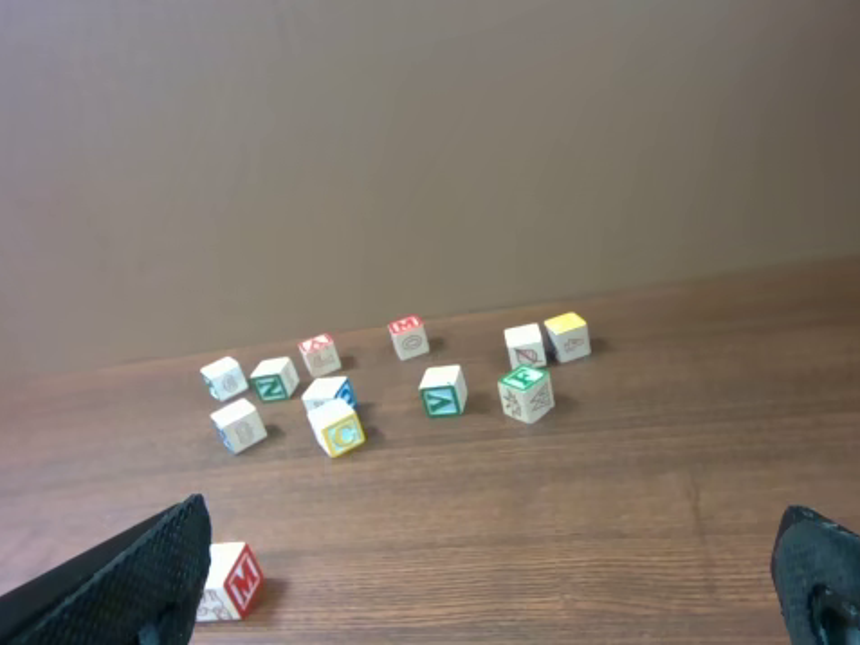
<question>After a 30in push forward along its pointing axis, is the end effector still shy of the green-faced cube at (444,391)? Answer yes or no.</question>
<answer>no</answer>
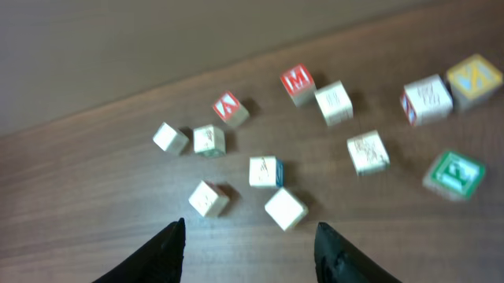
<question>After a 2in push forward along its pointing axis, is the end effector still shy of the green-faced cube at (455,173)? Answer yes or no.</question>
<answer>yes</answer>
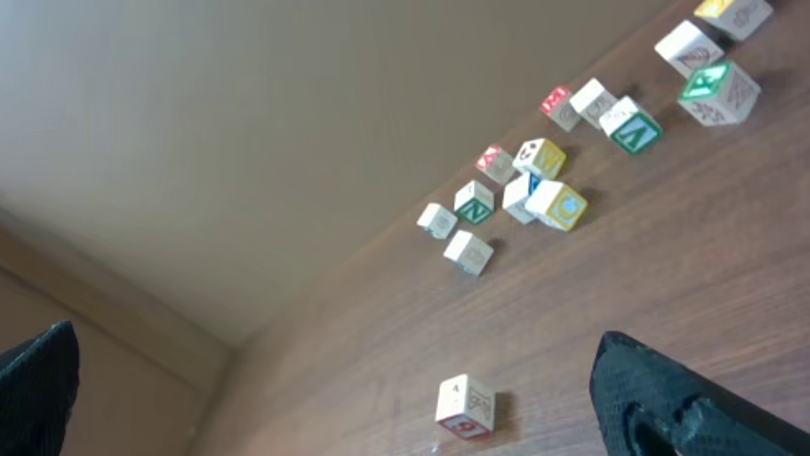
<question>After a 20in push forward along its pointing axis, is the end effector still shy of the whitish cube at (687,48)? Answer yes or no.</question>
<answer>no</answer>
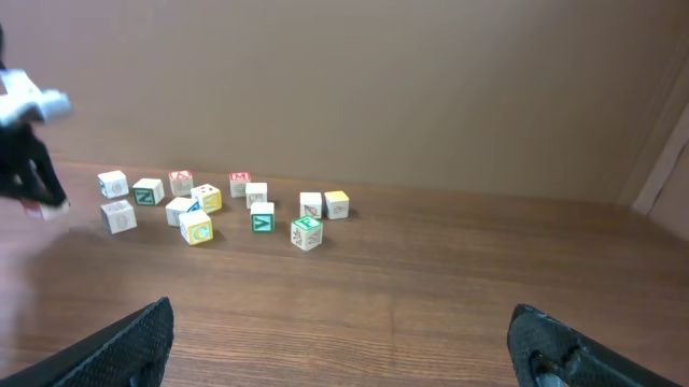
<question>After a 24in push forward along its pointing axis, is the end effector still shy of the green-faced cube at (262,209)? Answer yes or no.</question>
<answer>no</answer>
